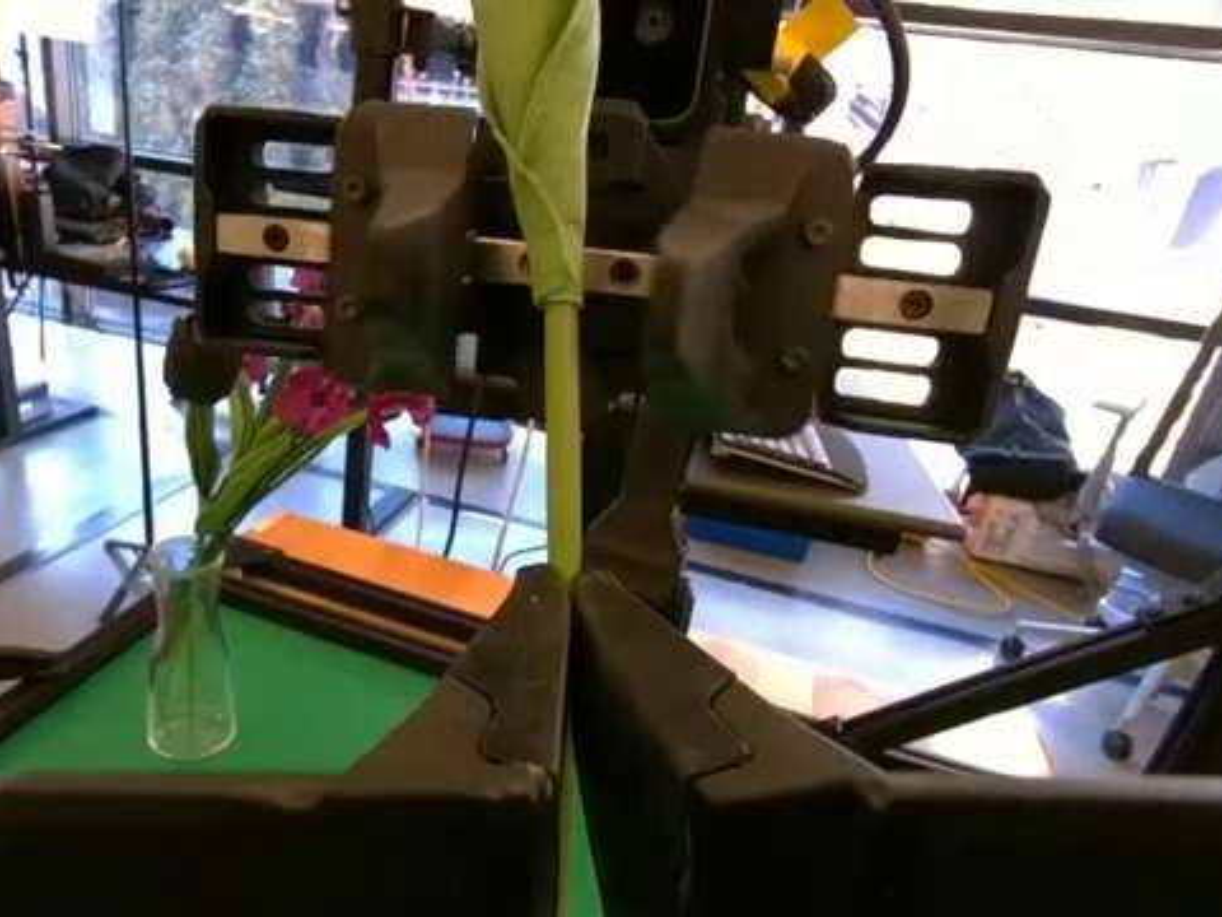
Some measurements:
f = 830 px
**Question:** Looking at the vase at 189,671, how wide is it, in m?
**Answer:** 0.045

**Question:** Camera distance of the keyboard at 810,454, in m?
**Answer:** 0.980

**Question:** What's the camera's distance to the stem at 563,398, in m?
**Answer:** 0.112

